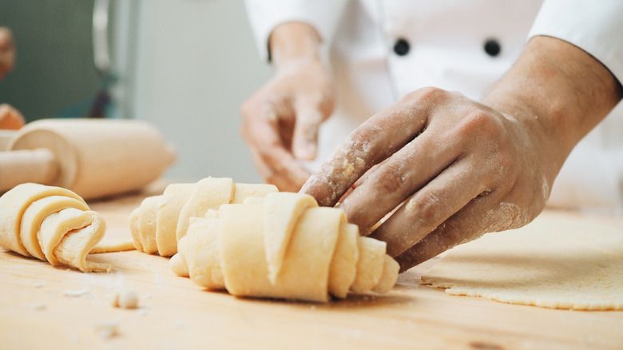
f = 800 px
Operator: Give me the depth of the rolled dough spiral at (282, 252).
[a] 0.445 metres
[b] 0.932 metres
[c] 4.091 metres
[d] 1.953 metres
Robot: a
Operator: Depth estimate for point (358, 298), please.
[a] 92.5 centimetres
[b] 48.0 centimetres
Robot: b
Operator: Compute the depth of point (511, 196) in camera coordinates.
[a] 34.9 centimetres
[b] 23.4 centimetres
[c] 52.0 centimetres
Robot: c
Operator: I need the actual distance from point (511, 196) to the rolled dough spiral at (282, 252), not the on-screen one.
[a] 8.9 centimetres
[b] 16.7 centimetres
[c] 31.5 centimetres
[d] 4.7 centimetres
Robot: b
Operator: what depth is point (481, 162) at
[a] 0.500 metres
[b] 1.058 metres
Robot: a
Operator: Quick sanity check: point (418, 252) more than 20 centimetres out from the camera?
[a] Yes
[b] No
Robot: a
